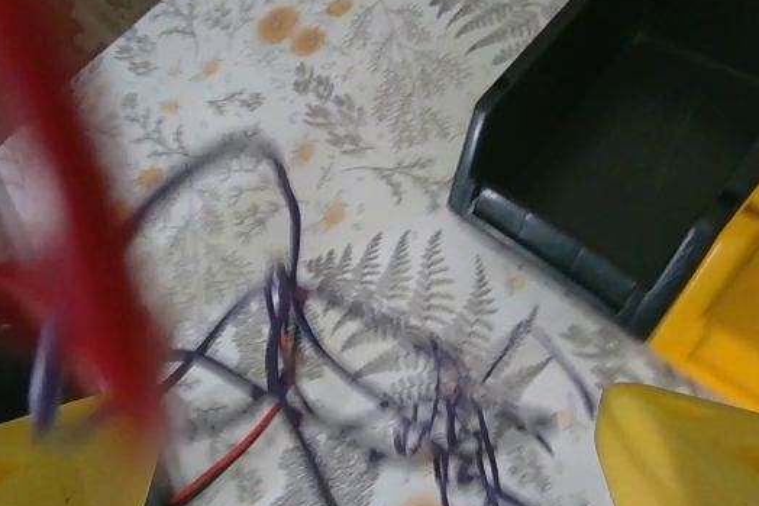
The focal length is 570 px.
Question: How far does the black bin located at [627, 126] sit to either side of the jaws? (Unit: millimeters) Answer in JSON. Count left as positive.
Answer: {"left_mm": -152}

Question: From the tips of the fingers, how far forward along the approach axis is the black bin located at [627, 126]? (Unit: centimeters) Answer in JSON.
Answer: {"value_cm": 24.5}

